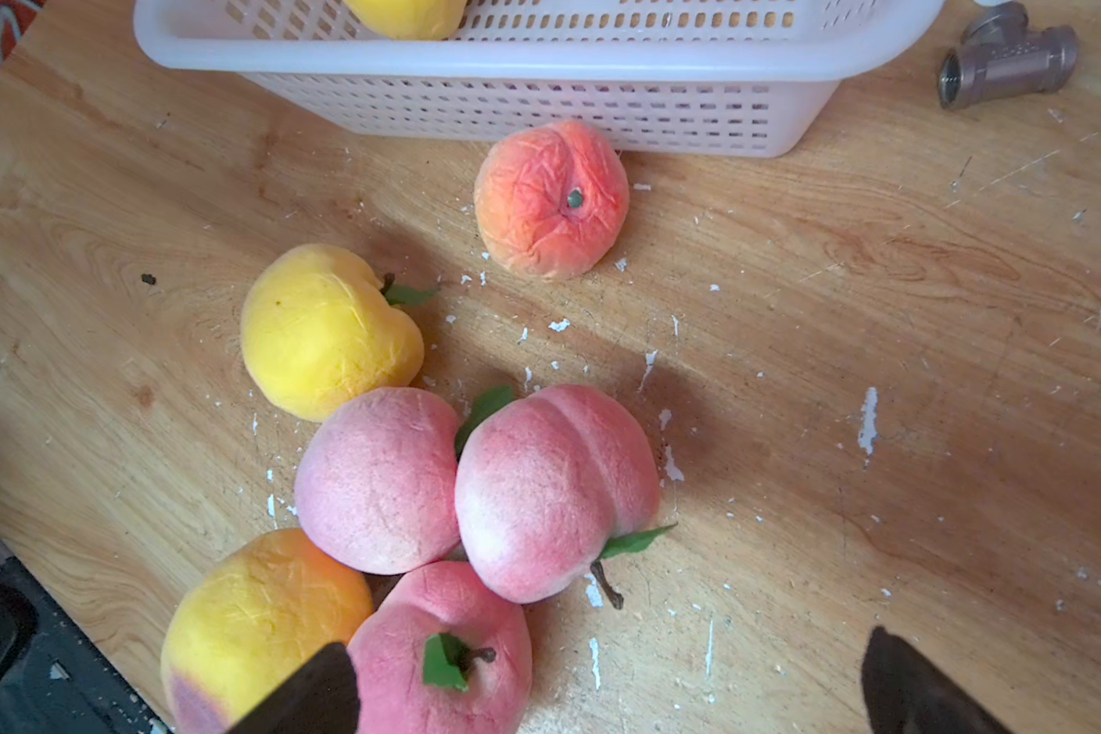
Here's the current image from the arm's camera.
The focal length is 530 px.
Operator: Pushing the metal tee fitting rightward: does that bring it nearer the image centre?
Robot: No.
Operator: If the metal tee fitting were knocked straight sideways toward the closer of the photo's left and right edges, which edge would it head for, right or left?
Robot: Right.
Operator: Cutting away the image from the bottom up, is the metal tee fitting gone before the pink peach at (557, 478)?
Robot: No.
